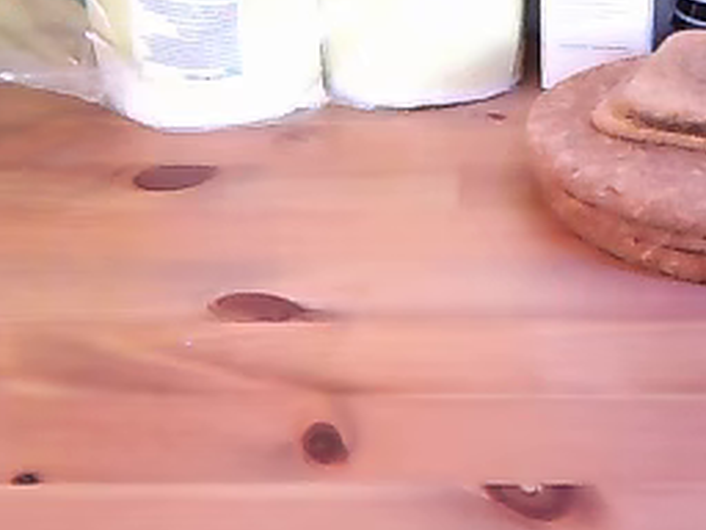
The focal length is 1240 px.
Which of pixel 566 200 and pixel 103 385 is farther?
pixel 566 200

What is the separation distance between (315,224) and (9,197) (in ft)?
0.442

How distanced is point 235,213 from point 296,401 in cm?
14.1

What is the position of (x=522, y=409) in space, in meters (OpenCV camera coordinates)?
(0.052, 0.045, 0.380)

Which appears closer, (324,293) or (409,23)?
(324,293)

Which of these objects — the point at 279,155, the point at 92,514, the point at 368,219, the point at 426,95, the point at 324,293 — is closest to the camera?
the point at 92,514

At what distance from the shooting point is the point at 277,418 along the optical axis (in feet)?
1.266

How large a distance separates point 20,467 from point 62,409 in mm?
29

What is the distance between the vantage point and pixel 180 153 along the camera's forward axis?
22.59 inches

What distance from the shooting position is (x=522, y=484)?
1.138 ft

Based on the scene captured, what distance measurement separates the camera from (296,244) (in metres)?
0.487

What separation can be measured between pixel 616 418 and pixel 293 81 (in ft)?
1.010

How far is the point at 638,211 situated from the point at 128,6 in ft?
0.885

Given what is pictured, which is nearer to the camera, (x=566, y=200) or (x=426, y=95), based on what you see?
(x=566, y=200)

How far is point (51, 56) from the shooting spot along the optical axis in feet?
2.083

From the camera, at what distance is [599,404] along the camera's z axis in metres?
0.378

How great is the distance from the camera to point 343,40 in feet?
2.058

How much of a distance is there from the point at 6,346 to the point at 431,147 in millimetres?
214

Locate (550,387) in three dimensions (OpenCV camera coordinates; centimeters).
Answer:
(6.2, 3.9, 38.9)

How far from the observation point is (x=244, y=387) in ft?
1.323

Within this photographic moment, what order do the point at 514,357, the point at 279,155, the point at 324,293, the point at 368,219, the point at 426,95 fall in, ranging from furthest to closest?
the point at 426,95, the point at 279,155, the point at 368,219, the point at 324,293, the point at 514,357

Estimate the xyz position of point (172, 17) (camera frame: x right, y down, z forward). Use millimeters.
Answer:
(-81, -112, 592)

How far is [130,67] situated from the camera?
612 millimetres
